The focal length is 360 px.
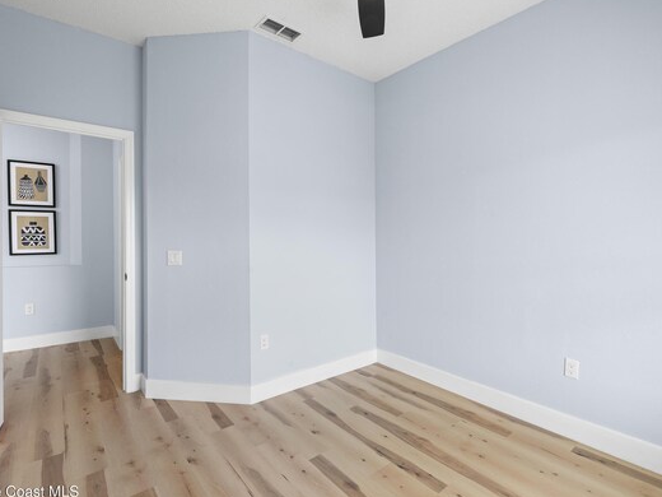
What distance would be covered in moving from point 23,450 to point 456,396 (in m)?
2.86

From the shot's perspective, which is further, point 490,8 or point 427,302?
point 427,302

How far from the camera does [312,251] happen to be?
3076mm

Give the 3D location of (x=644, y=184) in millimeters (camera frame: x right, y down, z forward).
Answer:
(1689, -348, 2013)

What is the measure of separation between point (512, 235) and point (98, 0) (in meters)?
3.16

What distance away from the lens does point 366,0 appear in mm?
1790

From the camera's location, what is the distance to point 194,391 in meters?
2.67

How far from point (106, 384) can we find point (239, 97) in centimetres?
255

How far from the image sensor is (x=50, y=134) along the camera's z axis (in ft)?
12.5

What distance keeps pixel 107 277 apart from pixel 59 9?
2.83 metres

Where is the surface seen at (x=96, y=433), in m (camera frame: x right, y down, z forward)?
(-1.46, 1.15, 2.18)

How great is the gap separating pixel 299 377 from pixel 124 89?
2687mm

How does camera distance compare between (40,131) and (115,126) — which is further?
(40,131)

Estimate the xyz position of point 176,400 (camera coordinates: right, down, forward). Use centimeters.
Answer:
(-116, 114, 266)

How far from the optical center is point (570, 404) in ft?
7.56

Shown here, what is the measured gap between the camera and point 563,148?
90.6 inches

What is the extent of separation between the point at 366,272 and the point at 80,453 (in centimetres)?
250

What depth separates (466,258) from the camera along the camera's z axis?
284cm

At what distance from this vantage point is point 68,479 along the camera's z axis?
69.5 inches

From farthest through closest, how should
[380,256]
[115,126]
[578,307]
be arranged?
1. [380,256]
2. [115,126]
3. [578,307]

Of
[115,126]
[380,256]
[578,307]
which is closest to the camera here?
[578,307]

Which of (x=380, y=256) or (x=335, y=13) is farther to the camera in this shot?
(x=380, y=256)

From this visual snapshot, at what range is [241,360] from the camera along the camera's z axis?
268 centimetres
